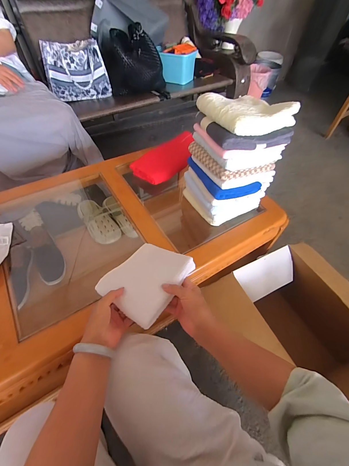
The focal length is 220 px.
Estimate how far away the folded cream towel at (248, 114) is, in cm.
51.8
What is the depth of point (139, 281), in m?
0.474
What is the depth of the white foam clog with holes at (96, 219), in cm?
97.4
